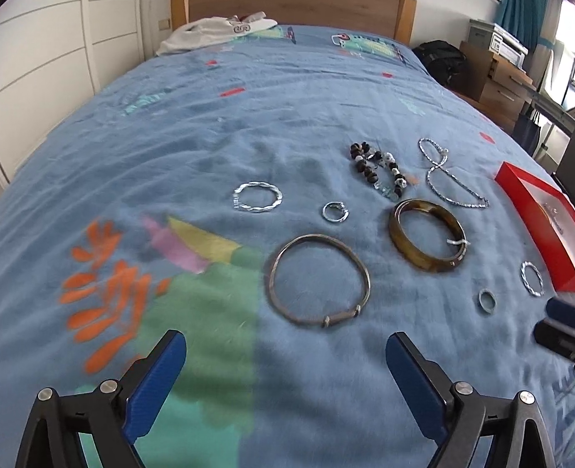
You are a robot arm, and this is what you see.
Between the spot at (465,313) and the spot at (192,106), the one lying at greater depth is the spot at (192,106).
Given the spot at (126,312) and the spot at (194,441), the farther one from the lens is the spot at (126,312).
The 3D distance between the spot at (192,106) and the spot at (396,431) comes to 438 mm.
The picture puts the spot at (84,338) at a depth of 124 mm.
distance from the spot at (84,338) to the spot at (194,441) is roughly 103 mm
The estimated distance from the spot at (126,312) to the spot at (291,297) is 111 mm.
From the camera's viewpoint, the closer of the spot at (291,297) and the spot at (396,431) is the spot at (396,431).
